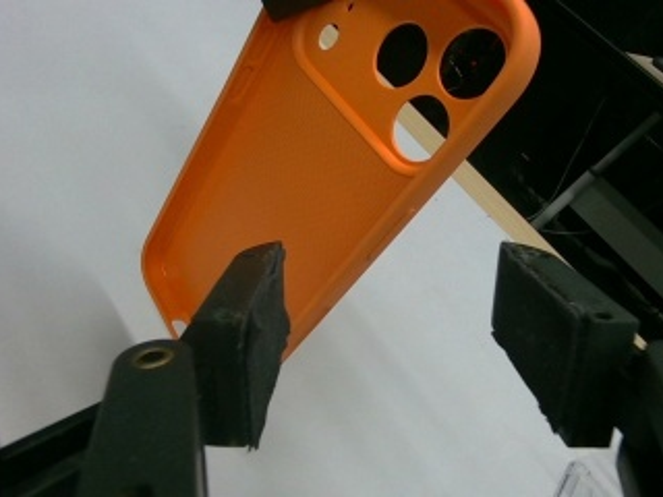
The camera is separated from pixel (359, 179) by one hundred twenty-six millimetres.
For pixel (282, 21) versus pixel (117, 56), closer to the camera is pixel (282, 21).
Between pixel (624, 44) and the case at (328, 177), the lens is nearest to the case at (328, 177).
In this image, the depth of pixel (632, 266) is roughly one thousand four hundred sixty-seven millimetres.
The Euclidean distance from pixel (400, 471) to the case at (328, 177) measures one hundred fifty-six millimetres.
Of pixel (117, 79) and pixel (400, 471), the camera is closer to pixel (400, 471).
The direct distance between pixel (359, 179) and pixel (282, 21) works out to fifty-three millimetres.
